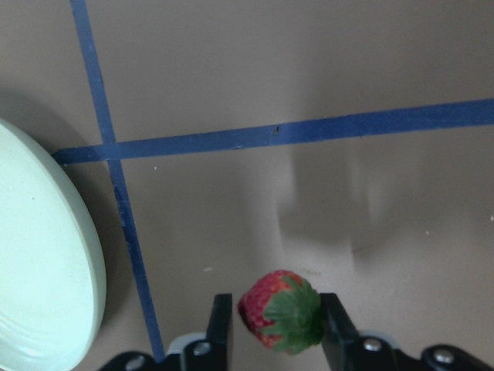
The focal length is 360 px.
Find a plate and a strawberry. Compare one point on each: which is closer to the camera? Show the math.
Plate: pixel (52, 272), depth ≈ 24.0 cm
Strawberry: pixel (280, 309), depth ≈ 13.6 cm
Comparison: 13.6 < 24.0
Closer: strawberry
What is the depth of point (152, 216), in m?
0.21
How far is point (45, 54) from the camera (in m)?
0.20
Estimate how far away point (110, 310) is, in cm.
24.2
